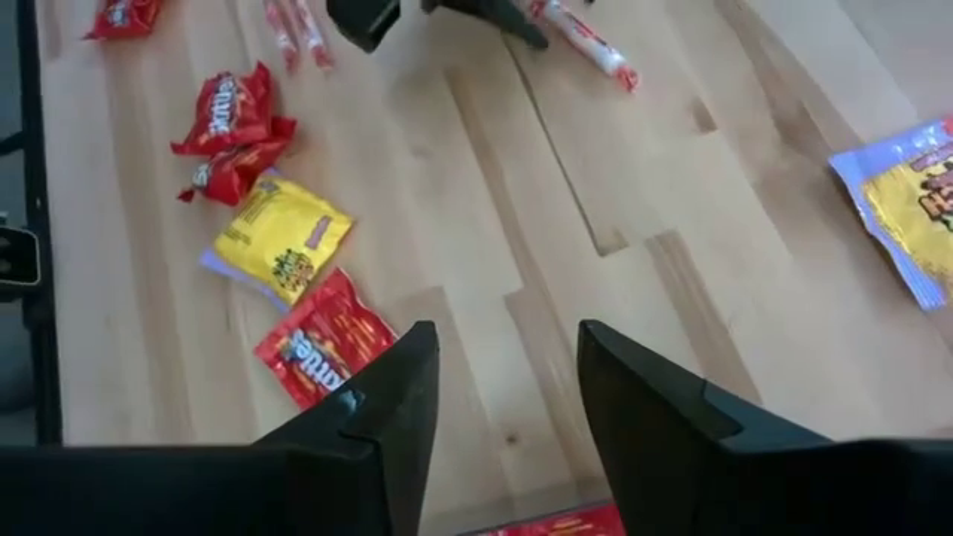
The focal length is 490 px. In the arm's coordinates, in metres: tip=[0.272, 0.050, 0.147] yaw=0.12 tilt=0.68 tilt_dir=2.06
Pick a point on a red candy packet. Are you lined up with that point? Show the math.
Red candy packet: pixel (332, 335)
Going straight down, the gripper lands at: (578, 377)
Offset right in the image ≈ -0.137 m
Offset up in the image ≈ 0.024 m
Image right, in the arm's axes = (cos(yaw), sin(yaw)) = (cos(0.12), sin(0.12)) = (0.993, 0.120)
Image up, in the arm's axes = (-sin(yaw), cos(yaw)) = (-0.120, 0.993)
Move = offset right × image right + offset up × image up = -0.137 × (0.993, 0.120) + 0.024 × (-0.120, 0.993) = (-0.139, 0.007) m
Goal = tip + move = (0.272, 0.050) + (-0.139, 0.007) = (0.133, 0.057) m
Length of the move = √((-0.139)² + 0.007²) = 0.139 m
Lined up (within 0.02 m)? 0.139 ≥ 0.02, so no
